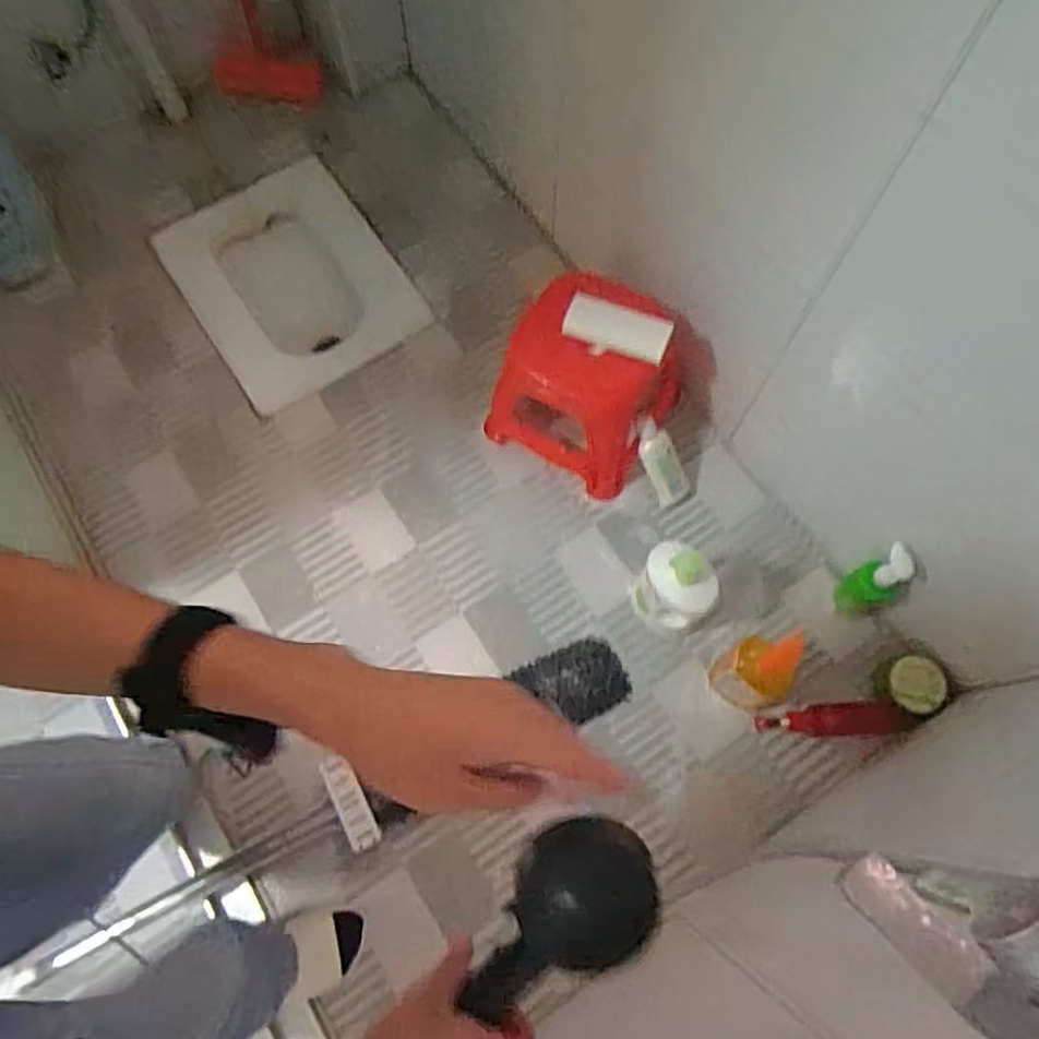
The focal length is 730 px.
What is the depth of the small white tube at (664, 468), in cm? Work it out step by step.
Opposite edges: (643, 420), (678, 504)
Real span ≈ 16.5 cm
Apparent span = sqrt((678 - 643)^2 + (504 - 420)^2) = 91 px
Depth = focal length * real span / apparent span = 730 * 16.5 / 91 = 132.4 cm
